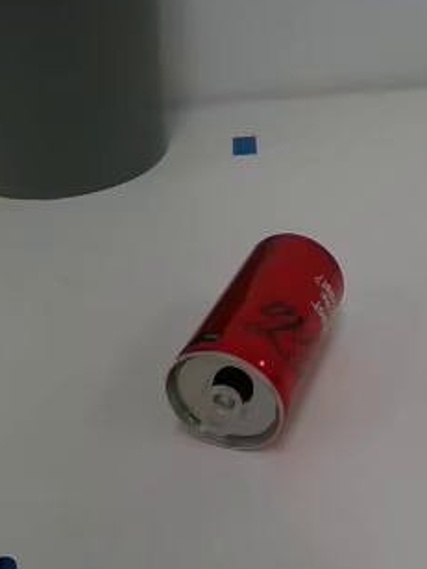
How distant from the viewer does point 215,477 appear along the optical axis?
29.9 cm

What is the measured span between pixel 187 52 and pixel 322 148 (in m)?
0.172

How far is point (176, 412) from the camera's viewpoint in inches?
12.41

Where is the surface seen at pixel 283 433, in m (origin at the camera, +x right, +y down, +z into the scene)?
(0.031, 0.066, 0.317)

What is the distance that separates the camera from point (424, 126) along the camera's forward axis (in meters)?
0.606

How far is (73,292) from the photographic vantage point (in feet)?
1.422

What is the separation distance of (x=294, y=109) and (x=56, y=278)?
1.009ft

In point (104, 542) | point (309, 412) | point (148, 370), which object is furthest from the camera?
point (148, 370)

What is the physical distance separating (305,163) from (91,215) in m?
0.165

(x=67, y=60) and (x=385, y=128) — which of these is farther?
(x=385, y=128)

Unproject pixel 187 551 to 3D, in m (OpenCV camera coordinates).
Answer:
(-0.010, 0.101, 0.268)

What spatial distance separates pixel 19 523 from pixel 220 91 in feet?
1.623

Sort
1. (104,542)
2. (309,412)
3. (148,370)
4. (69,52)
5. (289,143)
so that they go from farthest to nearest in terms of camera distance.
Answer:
(289,143) > (69,52) > (148,370) > (309,412) > (104,542)

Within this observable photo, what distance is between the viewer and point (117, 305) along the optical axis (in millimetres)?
417

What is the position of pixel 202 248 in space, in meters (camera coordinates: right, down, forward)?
(-0.006, -0.022, 0.465)

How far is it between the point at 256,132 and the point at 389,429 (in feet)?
1.208

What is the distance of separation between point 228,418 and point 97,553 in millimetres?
77

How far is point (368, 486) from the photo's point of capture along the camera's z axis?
28.5 cm

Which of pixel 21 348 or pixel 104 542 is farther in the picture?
pixel 21 348

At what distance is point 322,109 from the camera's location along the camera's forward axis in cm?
65.5

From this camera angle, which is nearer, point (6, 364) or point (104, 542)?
point (104, 542)

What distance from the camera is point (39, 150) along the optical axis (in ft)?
1.721

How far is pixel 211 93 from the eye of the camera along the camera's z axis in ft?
2.279
